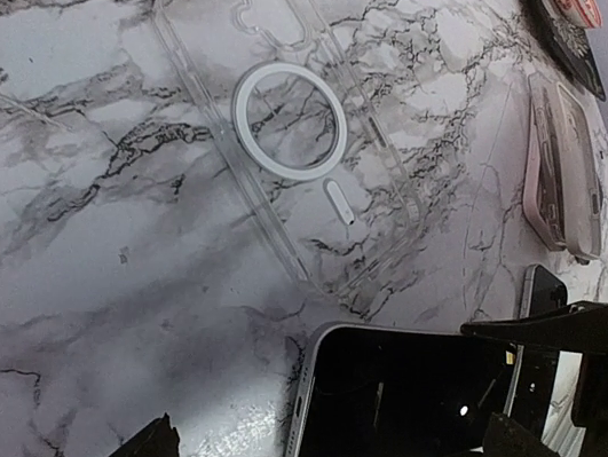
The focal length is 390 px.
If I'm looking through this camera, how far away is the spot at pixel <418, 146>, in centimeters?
Approximately 20.6 cm.

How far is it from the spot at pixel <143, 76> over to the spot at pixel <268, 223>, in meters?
They're about 0.077 m apart.

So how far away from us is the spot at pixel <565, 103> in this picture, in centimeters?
27.8 cm from the camera.

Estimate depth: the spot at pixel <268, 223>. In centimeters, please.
15.2 cm.

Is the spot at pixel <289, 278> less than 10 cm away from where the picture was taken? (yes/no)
no

